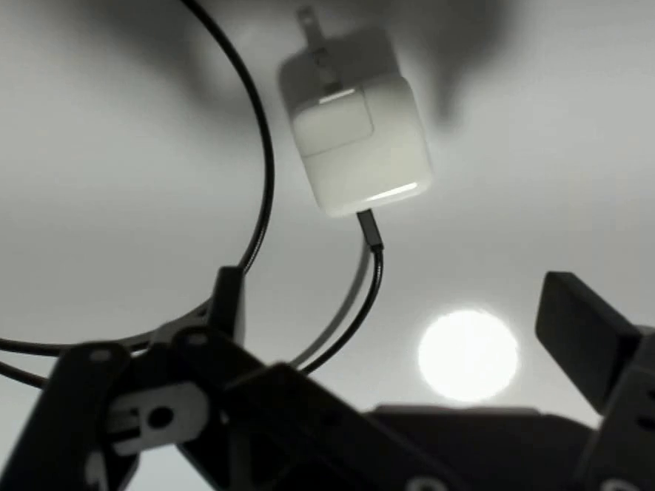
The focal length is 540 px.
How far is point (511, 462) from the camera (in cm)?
8.4
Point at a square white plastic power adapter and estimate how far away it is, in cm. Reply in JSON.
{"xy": [357, 127], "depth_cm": 20.4}
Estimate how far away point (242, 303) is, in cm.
13.8
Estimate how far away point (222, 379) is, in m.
0.100
